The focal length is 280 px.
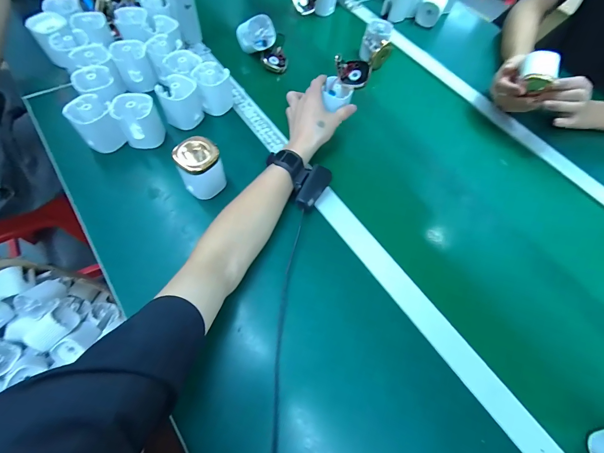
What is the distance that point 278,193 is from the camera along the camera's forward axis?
0.395 m

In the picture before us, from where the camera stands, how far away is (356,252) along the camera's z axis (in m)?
0.412

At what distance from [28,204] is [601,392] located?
3.542 ft

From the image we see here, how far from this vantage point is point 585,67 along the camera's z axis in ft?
2.358

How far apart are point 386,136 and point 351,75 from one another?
150 mm

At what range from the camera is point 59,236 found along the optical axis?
1.031 metres

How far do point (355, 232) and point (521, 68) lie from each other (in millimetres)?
475

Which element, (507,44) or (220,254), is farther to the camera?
(507,44)

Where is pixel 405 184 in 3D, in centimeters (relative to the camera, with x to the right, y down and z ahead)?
(21.1, -8.6, 57.2)

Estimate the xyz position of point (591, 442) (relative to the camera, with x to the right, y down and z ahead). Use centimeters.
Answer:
(34.0, 25.3, 33.0)

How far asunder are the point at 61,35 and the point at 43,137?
17.6cm

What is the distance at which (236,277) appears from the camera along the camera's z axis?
332 mm

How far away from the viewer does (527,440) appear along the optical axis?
0.325 meters

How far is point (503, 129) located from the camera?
0.581m

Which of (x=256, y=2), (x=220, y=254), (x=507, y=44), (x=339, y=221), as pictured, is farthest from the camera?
(x=256, y=2)

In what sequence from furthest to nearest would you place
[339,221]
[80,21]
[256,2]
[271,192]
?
[256,2], [80,21], [339,221], [271,192]

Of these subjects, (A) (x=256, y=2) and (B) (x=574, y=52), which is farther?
(A) (x=256, y=2)

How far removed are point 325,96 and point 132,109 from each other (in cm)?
30.5

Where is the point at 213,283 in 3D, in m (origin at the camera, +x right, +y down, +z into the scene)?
(-0.096, 0.062, 0.304)

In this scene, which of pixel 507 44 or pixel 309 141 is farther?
pixel 507 44

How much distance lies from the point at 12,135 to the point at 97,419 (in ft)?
2.275

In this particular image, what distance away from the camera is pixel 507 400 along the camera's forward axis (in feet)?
1.105

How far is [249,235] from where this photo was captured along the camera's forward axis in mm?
357
